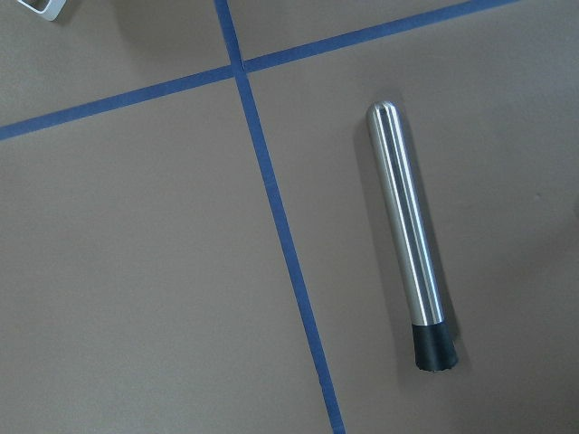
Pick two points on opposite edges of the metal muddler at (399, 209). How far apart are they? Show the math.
Actual size: about 21.1 cm
Edges: (374, 104), (439, 370)
Size in pixels = sqrt((439 - 374)^2 + (370 - 104)^2) = 274 px
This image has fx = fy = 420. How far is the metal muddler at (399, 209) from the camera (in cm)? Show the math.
Depth = focal length * actual size / size in pixels = 420 * 21.1 / 274 = 32.3 cm
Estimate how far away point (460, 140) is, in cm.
33.7
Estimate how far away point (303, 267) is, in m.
0.339
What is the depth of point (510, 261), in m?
0.343
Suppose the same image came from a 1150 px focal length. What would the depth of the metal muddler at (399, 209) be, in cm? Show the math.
Depth = focal length * actual size / size in pixels = 1150 * 21.1 / 274 = 88.6 cm
